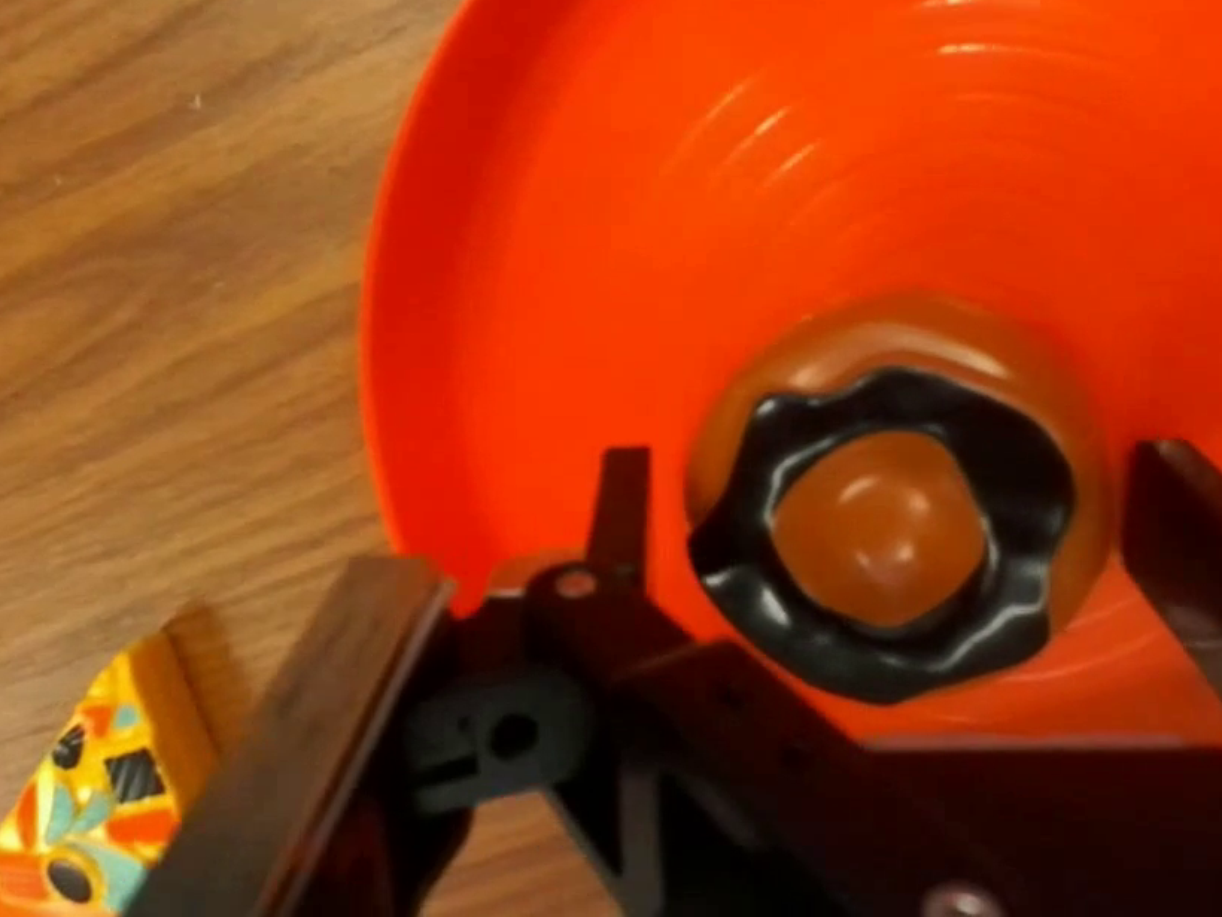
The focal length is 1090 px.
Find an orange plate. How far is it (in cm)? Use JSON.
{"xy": [556, 291], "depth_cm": 18.6}
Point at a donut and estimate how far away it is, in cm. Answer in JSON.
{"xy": [893, 530], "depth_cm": 15.1}
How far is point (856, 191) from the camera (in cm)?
17.4
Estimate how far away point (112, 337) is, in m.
0.209
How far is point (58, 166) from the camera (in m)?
0.204
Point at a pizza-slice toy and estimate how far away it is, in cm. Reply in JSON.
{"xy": [97, 792], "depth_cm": 21.0}
